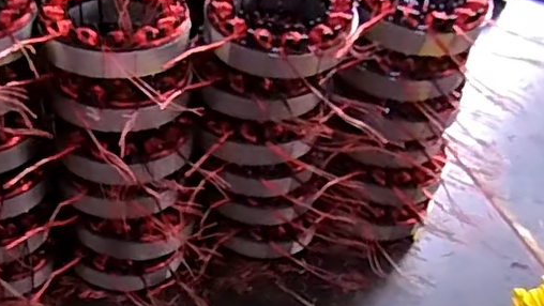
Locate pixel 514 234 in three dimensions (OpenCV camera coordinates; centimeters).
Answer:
(19.0, 6.9, 55.4)

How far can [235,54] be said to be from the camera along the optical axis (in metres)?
0.375

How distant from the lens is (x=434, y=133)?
0.447 meters

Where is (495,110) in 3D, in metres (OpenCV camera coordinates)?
(0.208, -0.037, 0.672)

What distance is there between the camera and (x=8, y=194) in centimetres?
37.0

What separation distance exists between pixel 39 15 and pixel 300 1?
0.162m

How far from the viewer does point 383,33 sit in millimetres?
401

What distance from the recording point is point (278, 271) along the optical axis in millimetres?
480

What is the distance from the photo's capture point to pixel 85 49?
33.6cm

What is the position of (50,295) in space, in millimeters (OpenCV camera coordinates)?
(-155, 100, 419)

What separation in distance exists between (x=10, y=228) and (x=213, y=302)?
6.02 inches

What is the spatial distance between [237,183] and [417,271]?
0.170m

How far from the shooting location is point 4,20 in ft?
1.095

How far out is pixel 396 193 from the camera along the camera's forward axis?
0.483 meters

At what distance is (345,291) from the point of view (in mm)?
474
